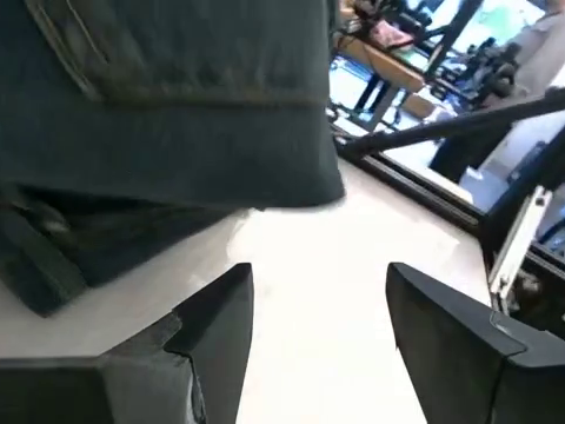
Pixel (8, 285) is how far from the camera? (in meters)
0.224 m, roughly.
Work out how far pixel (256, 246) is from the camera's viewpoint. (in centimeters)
Around 35.8 cm.
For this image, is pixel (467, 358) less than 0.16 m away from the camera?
Yep.
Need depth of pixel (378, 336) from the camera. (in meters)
Approximately 0.329 m.
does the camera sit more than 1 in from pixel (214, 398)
Yep.
